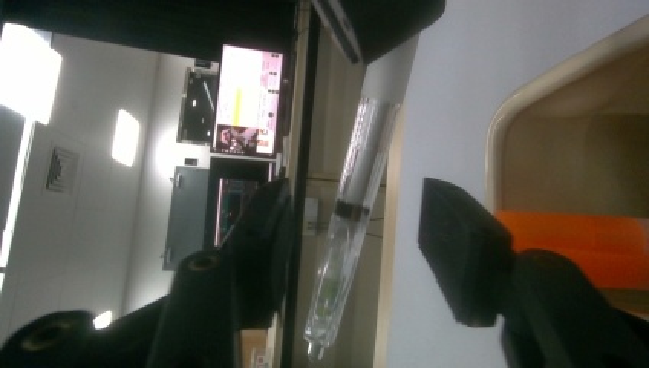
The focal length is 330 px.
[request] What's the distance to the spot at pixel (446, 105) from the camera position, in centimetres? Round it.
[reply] ~38cm
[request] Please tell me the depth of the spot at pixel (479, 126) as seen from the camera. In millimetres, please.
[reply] ~316mm
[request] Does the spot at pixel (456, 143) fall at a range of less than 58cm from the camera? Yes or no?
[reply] Yes
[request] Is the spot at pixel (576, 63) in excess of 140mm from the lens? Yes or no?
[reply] No
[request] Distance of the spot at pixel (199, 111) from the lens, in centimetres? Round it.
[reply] ~433cm
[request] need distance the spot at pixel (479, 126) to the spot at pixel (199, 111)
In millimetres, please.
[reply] ~4482mm
